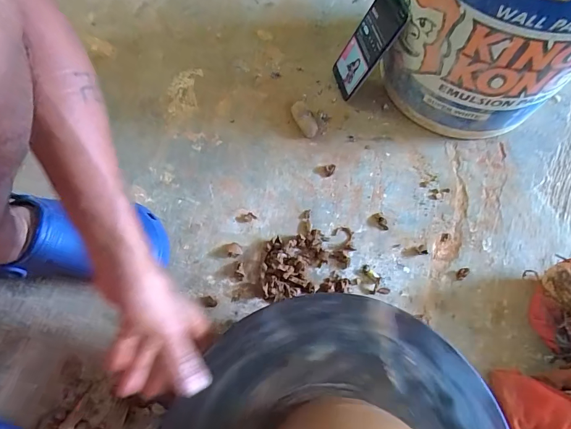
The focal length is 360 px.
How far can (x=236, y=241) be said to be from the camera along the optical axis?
0.51 m

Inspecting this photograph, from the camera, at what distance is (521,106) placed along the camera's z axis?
1.591ft

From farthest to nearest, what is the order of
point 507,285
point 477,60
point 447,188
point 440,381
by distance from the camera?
point 447,188 → point 507,285 → point 477,60 → point 440,381

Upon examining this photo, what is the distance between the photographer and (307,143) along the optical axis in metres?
0.56

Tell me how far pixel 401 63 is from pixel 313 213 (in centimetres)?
25.6

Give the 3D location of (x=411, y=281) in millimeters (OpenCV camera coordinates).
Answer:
(175, 93, 490)

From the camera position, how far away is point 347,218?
517 mm

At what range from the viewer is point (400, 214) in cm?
52.0

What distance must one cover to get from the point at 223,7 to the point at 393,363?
64.6 centimetres

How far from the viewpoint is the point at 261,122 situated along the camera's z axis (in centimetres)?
56.5

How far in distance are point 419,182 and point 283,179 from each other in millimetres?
208

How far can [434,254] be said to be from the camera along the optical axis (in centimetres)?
50.3

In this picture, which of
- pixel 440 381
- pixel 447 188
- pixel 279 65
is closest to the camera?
pixel 440 381

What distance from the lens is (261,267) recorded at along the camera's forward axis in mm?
489

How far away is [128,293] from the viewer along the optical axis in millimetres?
316

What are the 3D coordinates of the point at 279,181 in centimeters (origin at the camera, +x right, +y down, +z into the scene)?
(-0.9, -5.0, 53.8)

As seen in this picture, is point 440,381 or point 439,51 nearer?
point 440,381

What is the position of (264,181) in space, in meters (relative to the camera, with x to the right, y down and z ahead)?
(-0.031, -0.049, 0.531)

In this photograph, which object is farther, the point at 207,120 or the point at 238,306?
the point at 207,120

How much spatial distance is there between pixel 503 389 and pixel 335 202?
0.31 meters

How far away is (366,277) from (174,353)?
0.27m

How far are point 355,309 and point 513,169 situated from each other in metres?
0.36
